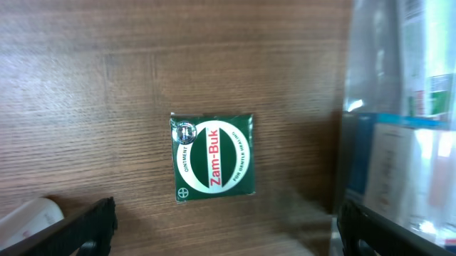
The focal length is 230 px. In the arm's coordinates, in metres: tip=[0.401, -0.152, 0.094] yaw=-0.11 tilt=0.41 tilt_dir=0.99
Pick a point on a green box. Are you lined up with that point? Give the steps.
Green box: at (212, 141)
Going straight down, the gripper lands at: (205, 162)
Gap right in the picture ≈ 0.005 m
Gap up in the picture ≈ 0.016 m
Picture right, in the arm's axes = (cos(yaw), sin(yaw)) = (cos(-0.11), sin(-0.11)) = (0.994, -0.110)
Picture up, in the arm's axes = (-sin(yaw), cos(yaw)) = (0.110, 0.994)
Move = gap right × picture right + gap up × picture up = 0.005 × (0.994, -0.110) + 0.016 × (0.110, 0.994) = (0.007, 0.015) m
Goal = tip + move = (0.401, -0.152) + (0.007, 0.015) = (0.408, -0.137) m
Length of the move = √(0.007² + 0.015²) = 0.017 m
Lined up (within 0.02 m)? 0.017 < 0.02, so yes
